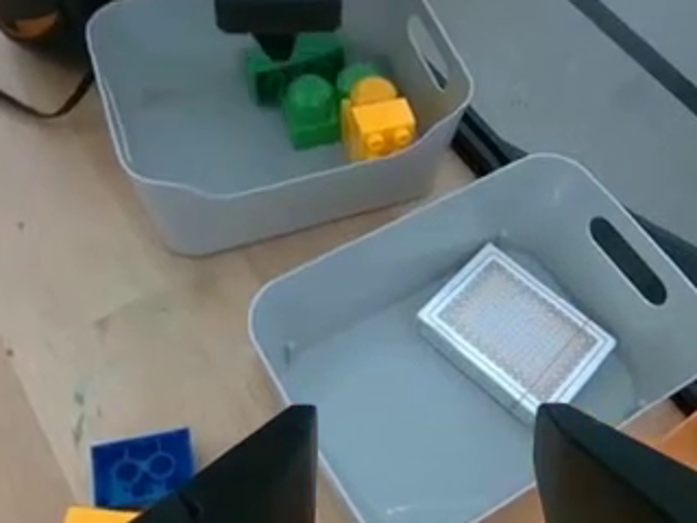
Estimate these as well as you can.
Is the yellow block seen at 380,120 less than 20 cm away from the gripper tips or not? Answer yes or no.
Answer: no
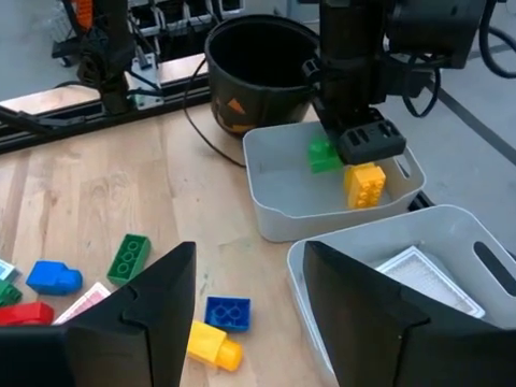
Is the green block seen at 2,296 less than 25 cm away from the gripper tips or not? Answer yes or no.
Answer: no
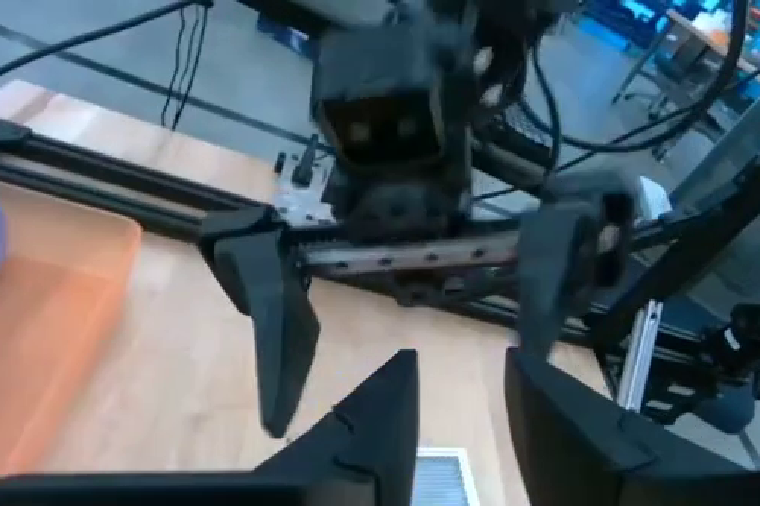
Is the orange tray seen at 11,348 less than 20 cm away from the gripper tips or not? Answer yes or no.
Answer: no
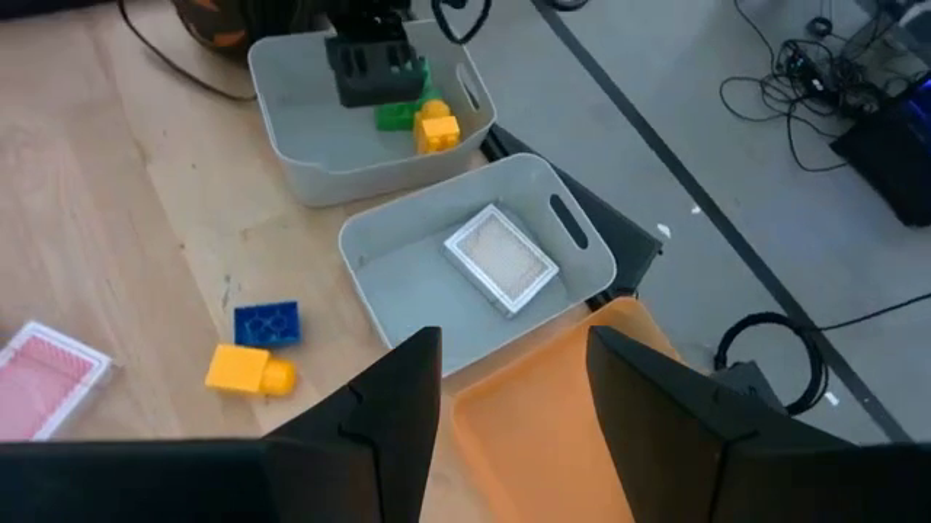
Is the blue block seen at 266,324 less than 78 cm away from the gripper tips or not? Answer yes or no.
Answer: yes
